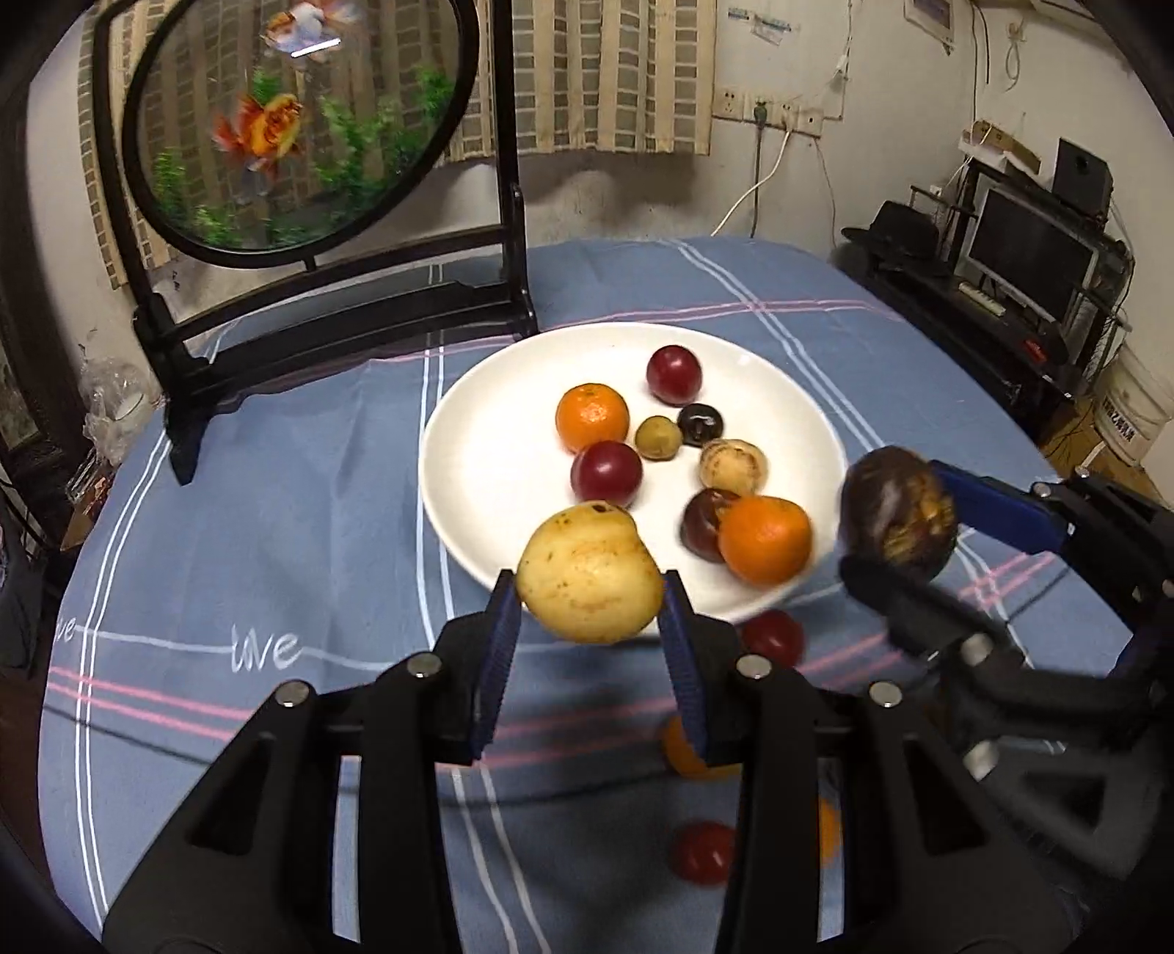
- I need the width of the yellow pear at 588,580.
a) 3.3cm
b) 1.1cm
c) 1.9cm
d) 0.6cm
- a)
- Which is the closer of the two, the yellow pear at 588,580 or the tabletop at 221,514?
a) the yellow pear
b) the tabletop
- a)
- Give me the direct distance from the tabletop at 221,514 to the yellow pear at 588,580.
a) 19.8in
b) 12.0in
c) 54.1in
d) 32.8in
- b)
